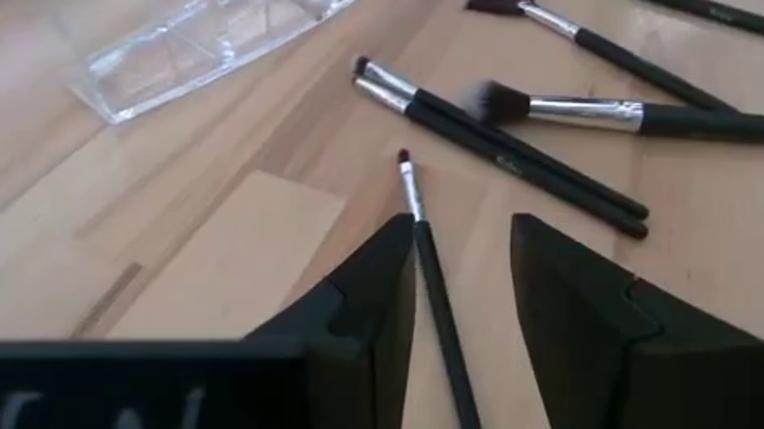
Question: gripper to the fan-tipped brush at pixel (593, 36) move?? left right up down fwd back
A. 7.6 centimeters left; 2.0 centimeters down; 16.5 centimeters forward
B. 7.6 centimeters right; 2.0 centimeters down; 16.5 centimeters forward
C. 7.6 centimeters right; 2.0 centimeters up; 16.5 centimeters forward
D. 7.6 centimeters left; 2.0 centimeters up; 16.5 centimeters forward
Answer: C

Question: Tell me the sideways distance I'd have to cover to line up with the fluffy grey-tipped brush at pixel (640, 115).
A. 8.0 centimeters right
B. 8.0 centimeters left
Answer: A

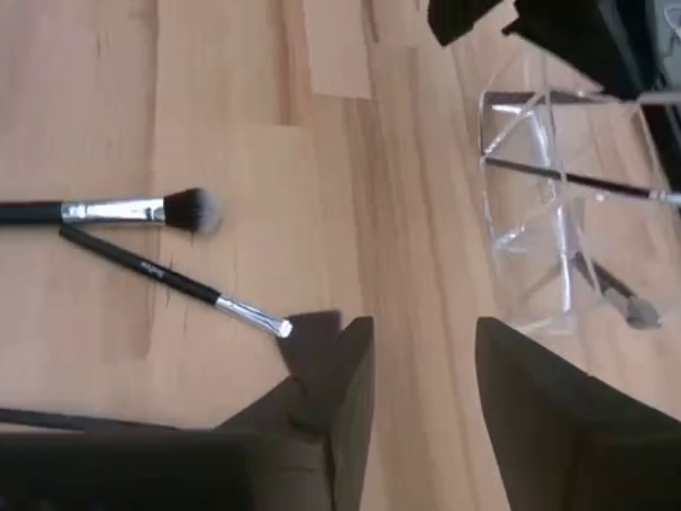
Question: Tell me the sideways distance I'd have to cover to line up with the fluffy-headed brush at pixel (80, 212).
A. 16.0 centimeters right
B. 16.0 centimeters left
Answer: B

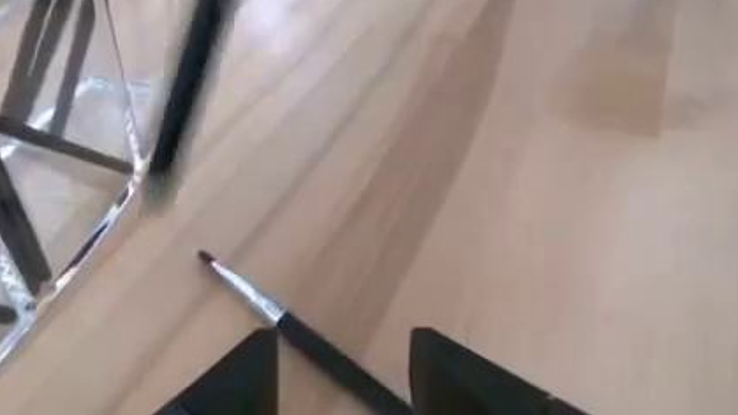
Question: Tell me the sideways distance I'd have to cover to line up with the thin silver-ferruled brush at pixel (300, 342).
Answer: 0.9 centimeters left

